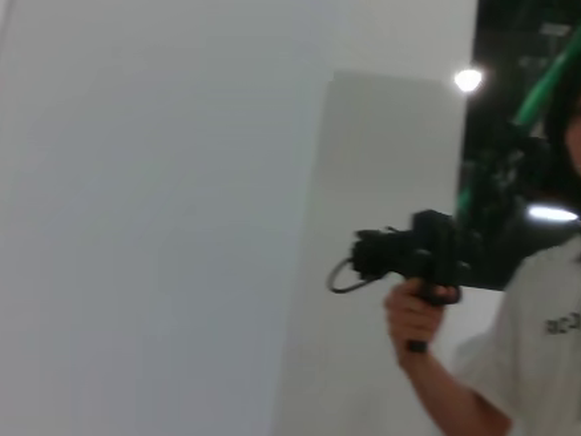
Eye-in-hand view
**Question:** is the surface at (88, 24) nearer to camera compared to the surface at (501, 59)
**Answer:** Yes.

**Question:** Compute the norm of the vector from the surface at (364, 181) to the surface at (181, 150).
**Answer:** Approx. 42.6 inches.

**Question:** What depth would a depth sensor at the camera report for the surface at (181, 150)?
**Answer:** Approx. 37.0 inches.

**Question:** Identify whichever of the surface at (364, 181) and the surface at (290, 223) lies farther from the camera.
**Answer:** The surface at (364, 181).

